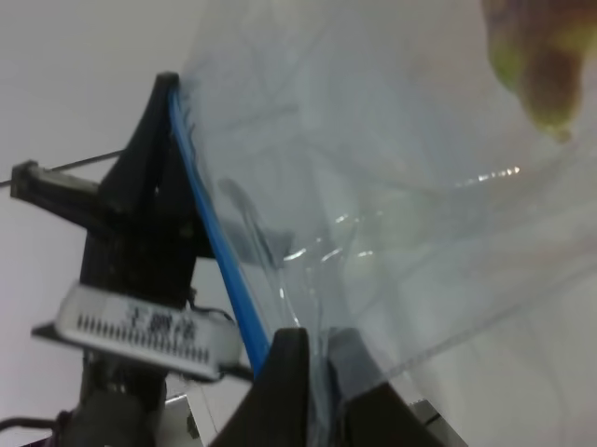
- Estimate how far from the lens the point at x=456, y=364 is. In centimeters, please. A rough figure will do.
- 50 cm
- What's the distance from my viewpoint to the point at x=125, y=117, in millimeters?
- 668 mm
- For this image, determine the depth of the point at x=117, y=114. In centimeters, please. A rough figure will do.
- 66 cm
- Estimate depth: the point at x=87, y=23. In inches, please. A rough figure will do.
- 24 in
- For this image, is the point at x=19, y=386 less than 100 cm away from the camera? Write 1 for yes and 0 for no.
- 1
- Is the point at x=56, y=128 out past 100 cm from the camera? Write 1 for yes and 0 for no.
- 0
